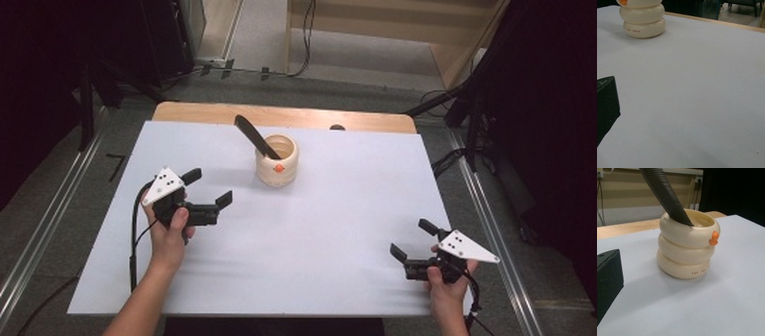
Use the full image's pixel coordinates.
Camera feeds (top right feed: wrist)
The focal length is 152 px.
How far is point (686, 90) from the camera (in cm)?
20.7
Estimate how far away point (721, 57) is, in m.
0.28
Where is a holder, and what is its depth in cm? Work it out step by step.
Location: (642, 19)
Edge pixels: (622, 19), (663, 19)
Size in pixels = 663 - 622 = 41 px
Actual size: about 9.3 cm
Depth = focal length * actual size / size in pixels = 152 * 9.3 / 41 = 34.5 cm
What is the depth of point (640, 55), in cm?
29.0
